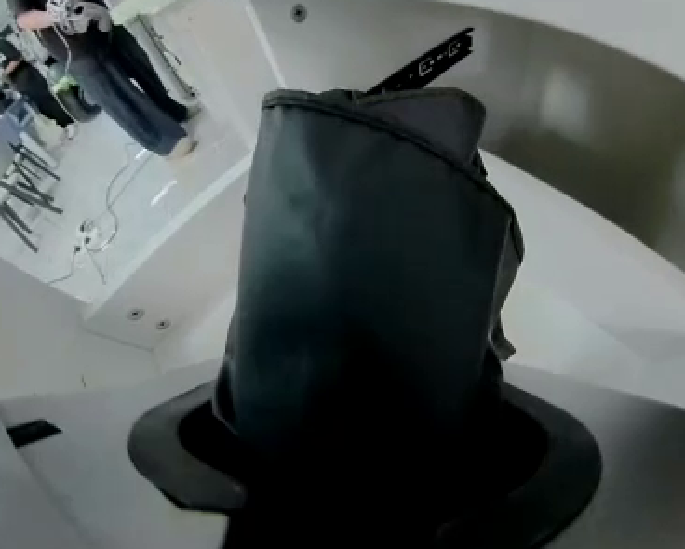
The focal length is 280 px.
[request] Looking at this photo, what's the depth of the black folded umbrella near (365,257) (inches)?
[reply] roughly 2.8 inches
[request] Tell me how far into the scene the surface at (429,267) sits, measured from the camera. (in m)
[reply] roughly 0.075 metres
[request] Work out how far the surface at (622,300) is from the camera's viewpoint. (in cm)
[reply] roughly 12.3 centimetres
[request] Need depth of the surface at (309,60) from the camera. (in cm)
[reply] roughly 19.4 centimetres
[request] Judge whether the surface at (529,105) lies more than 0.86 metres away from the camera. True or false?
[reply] false
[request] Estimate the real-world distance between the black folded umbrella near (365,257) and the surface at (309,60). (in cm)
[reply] roughly 21.6 centimetres
